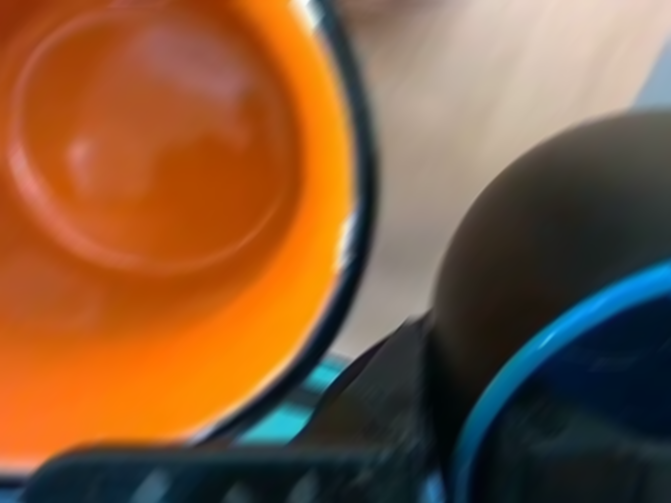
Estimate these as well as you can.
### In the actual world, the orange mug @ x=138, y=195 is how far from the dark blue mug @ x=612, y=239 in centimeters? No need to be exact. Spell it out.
fourteen centimetres

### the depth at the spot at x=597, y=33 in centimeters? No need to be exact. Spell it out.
seventeen centimetres

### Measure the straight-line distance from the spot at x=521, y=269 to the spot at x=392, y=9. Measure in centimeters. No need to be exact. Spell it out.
twelve centimetres

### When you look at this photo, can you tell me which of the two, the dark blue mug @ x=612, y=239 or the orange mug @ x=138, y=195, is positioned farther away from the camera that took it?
the orange mug

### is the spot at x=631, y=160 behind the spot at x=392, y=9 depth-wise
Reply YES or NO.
NO

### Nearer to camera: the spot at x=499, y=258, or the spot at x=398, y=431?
the spot at x=398, y=431

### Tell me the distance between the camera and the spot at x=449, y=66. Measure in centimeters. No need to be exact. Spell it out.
seventeen centimetres

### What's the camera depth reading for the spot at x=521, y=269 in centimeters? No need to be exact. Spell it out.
seven centimetres

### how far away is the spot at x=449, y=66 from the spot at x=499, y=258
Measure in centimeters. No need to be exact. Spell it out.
eleven centimetres

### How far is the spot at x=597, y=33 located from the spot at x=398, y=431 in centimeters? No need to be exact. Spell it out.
seventeen centimetres

